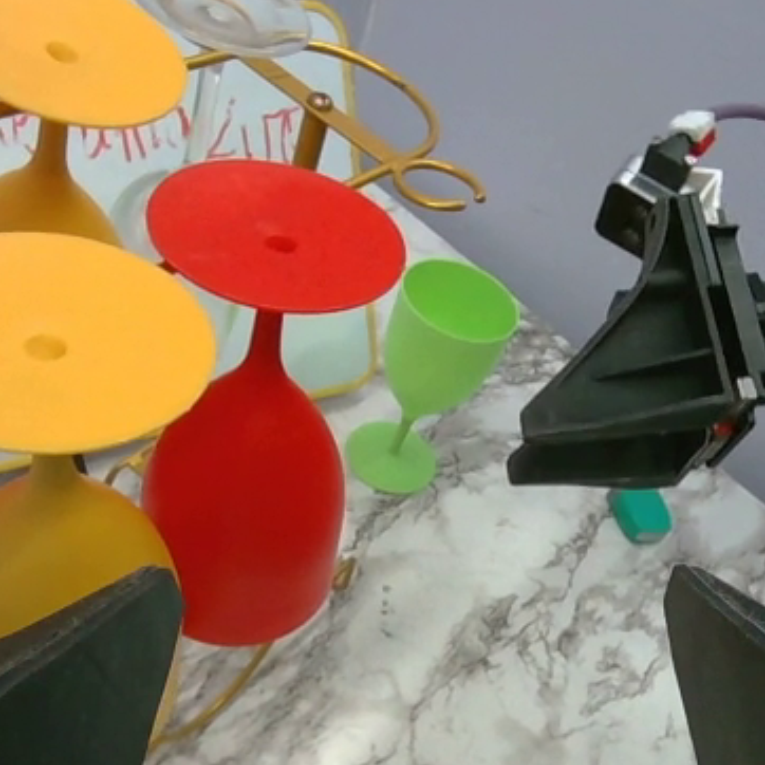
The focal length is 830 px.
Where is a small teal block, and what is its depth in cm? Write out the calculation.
Location: (643, 516)
Edge pixels: (613, 516), (670, 516)
Size in the image = 670 - 613 = 57 px
Physical size ~ 4.9 cm
Depth = focal length * physical size / size in the image = 830 * 4.9 / 57 = 71.4 cm
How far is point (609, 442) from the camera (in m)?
0.37
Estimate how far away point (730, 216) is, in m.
0.75
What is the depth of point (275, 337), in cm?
27.1
